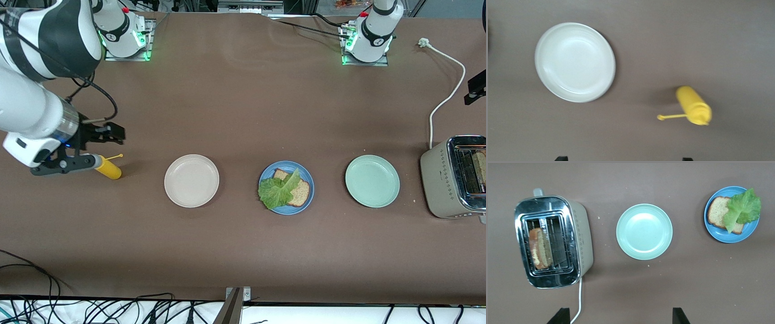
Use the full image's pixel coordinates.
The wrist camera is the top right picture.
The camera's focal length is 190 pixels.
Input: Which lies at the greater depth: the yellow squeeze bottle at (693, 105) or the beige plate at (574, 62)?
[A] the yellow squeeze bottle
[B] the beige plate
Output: [B] the beige plate
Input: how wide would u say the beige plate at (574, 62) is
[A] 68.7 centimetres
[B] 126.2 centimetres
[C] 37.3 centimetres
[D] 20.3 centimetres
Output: [D] 20.3 centimetres
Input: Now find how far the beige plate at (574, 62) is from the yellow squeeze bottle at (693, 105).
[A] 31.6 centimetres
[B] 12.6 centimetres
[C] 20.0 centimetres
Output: [A] 31.6 centimetres
